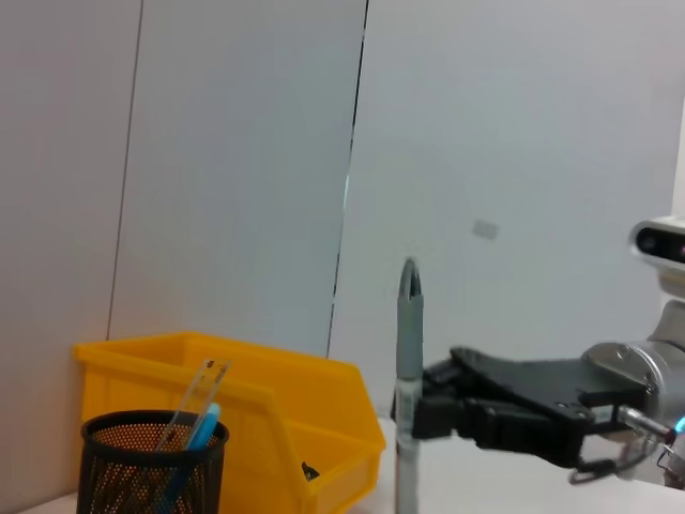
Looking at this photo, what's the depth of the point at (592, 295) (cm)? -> 78.1 cm
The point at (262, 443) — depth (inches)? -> 17.4 in
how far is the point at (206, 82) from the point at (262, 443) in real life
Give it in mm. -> 353 mm
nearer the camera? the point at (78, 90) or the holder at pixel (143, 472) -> the holder at pixel (143, 472)
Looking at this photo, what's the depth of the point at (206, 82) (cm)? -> 62.5 cm
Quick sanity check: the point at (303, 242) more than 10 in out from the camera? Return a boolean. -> true
